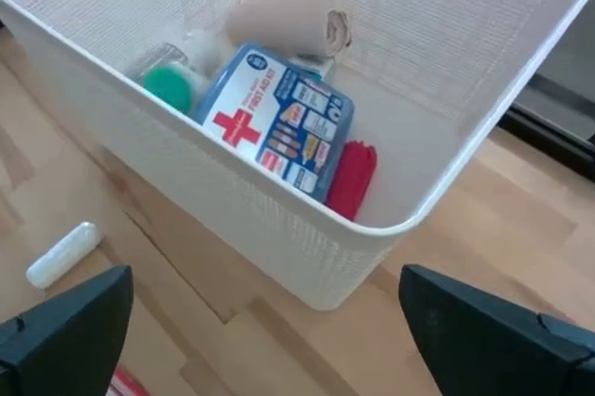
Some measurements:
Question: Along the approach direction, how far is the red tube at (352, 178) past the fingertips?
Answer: Approx. 11.2 inches.

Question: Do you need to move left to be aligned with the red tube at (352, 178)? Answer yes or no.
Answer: No.

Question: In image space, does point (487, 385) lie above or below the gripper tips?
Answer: Below.

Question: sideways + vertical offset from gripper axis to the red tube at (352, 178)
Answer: Right 3.9 inches / down 1.7 inches.

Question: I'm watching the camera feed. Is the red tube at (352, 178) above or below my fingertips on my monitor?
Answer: Above.

